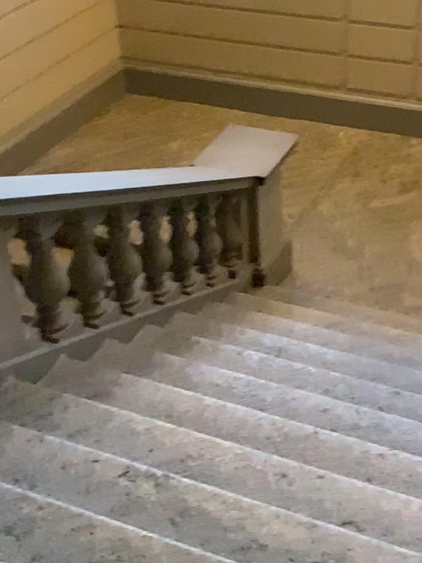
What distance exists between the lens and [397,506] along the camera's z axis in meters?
3.13

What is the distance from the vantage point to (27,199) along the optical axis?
3.52m

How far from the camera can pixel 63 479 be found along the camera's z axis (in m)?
3.05

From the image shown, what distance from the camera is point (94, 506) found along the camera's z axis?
289 centimetres

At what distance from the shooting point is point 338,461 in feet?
11.3

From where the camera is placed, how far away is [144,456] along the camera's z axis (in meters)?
3.27

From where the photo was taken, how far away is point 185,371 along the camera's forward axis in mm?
4202
